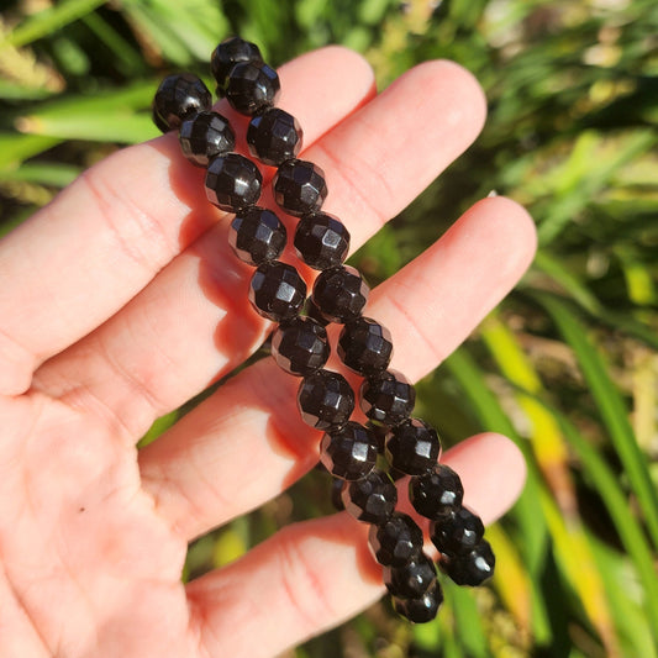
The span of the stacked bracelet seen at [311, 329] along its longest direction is 8 cm.
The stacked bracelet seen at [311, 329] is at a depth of 13 cm.
